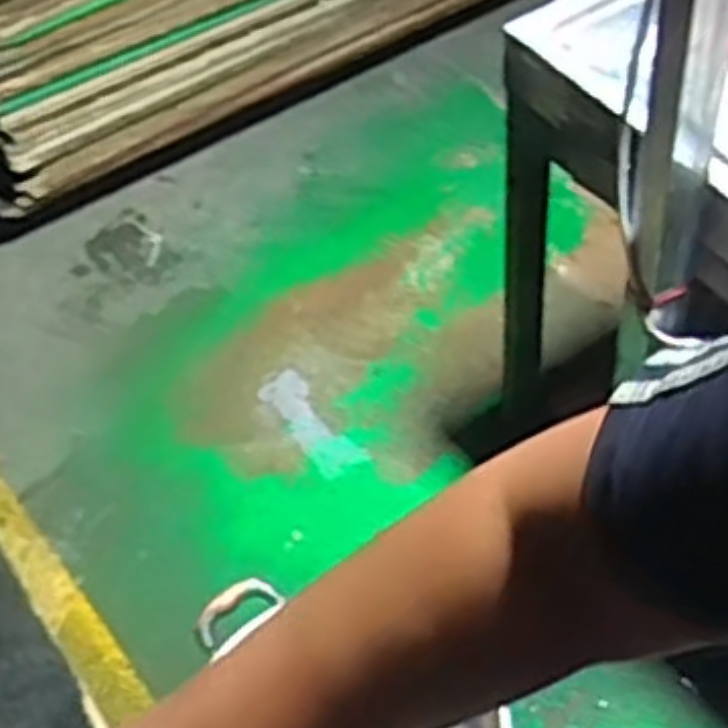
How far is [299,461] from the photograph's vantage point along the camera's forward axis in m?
1.668

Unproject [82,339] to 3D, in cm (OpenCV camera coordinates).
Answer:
(-41.3, -3.7, 183.3)

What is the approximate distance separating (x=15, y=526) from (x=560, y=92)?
3.079 ft

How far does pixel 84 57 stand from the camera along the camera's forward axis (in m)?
1.779

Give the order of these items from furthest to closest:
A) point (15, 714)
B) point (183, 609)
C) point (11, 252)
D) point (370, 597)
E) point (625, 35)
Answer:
point (11, 252), point (183, 609), point (625, 35), point (15, 714), point (370, 597)

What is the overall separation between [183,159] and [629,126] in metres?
1.093

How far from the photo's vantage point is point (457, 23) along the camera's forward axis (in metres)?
2.162

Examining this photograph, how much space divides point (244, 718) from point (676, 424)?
19.7 cm

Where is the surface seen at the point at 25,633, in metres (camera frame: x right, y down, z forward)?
(-0.190, 0.153, 0.708)

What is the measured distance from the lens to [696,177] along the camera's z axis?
3.284 feet

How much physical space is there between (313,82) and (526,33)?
97.5 cm

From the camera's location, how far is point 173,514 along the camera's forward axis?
1.607 metres

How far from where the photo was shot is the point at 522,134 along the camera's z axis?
3.958 feet

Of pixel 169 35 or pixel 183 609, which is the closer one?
pixel 183 609

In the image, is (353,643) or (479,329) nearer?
(353,643)

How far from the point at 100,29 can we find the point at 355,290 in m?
0.526

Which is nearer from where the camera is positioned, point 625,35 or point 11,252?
point 625,35

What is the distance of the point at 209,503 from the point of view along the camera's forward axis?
1.603m

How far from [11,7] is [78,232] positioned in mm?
386

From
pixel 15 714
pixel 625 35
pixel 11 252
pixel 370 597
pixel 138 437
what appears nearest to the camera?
pixel 370 597

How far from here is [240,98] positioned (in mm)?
1975

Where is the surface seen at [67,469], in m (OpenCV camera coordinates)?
(-0.396, 0.142, 1.678)

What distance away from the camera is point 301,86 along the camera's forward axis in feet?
6.723
